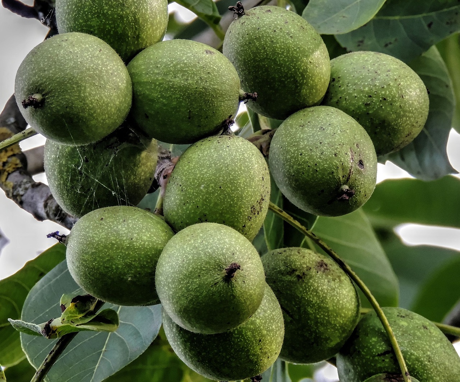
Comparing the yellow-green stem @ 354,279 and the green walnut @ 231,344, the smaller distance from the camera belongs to the green walnut.
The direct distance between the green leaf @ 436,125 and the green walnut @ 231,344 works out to 19 cm.
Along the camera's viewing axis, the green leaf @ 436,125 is 40 cm out.
